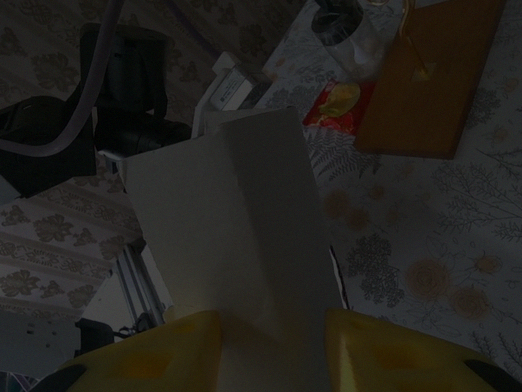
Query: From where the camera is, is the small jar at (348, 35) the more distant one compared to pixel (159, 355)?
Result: yes
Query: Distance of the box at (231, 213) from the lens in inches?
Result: 3.1
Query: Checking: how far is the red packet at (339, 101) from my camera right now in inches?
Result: 18.9
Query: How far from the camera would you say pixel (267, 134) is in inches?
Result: 3.5
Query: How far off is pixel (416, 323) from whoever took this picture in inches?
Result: 12.6
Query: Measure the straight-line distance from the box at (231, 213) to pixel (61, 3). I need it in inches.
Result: 25.9
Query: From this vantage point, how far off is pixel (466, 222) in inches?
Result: 12.7
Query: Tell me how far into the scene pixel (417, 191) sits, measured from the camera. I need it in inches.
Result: 14.5
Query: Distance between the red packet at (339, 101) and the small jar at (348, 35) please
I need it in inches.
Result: 3.5
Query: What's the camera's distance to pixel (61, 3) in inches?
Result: 21.9
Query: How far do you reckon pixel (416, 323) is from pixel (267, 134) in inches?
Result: 12.1
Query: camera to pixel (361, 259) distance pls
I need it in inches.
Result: 15.1
